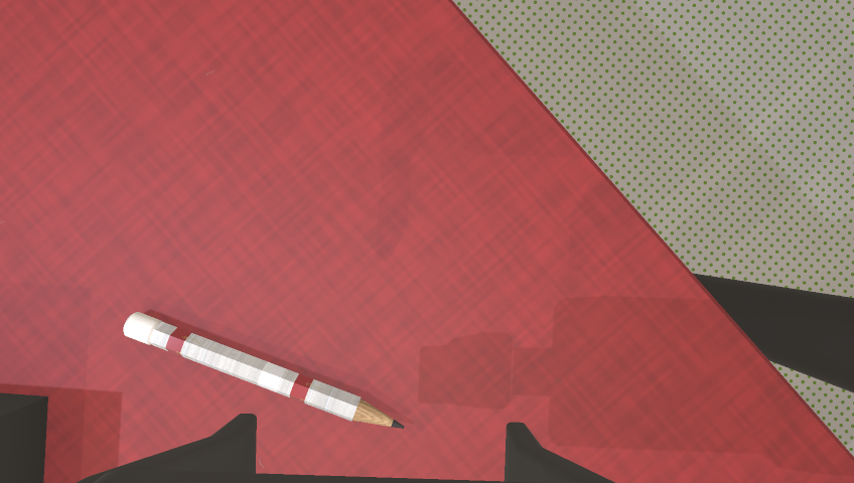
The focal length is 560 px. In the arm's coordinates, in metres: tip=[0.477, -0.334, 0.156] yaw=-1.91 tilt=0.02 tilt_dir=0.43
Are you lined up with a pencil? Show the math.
Pencil: at (254, 370)
Where the gripper would land: (398, 384)
Error right in the picture ≈ -0.060 m
Error up in the picture ≈ 0.007 m
Picture right, in the arm's axes = (cos(yaw), sin(yaw)) = (cos(-1.91), sin(-1.91)) = (-0.333, -0.943)
Picture up, in the arm's axes = (-sin(yaw), cos(yaw)) = (0.943, -0.333)
Move = error right · picture right + error up · picture up = -0.060 · (-0.333, -0.943) + 0.007 · (0.943, -0.333) = (0.027, 0.054) m
Goal = tip + move = (0.477, -0.334) + (0.027, 0.054) = (0.504, -0.280) m
Length of the move = √(0.027² + 0.054²) = 0.060 m
Lined up (within 0.02 m)? 0.060 ≥ 0.02, so no
